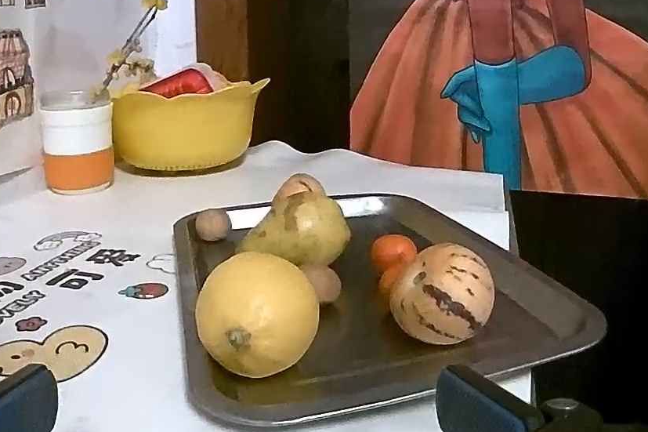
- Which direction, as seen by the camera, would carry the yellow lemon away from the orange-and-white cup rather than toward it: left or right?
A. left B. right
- B
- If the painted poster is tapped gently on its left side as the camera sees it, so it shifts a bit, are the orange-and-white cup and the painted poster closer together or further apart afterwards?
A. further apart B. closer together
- A
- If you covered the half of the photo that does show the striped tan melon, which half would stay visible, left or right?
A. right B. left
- B
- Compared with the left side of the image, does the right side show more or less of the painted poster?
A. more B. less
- A
